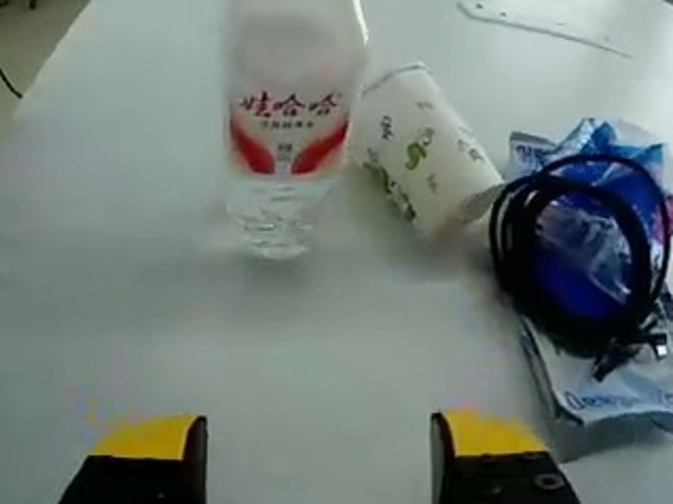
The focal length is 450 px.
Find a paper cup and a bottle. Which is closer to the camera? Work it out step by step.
Paper cup: at (407, 136), depth ≈ 22.1 cm
Bottle: at (295, 45), depth ≈ 13.9 cm
Compare the depths: 13.9 < 22.1
Answer: bottle
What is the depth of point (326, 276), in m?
0.228
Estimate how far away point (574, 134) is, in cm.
28.6
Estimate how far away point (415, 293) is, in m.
0.226
